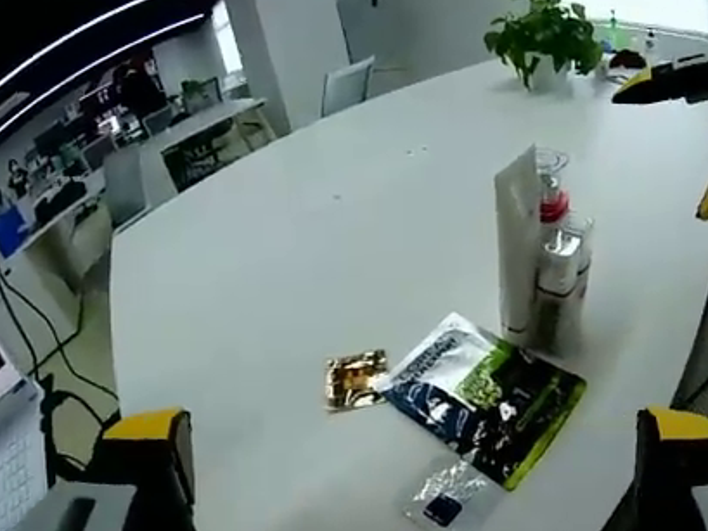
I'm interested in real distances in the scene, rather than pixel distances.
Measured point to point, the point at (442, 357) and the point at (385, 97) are 45.6 inches apart.
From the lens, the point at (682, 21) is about 44.4 inches away.
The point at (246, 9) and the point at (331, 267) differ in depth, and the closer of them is the point at (331, 267).
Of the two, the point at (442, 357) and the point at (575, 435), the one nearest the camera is the point at (575, 435).
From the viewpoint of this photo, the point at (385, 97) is 49.2 inches away.
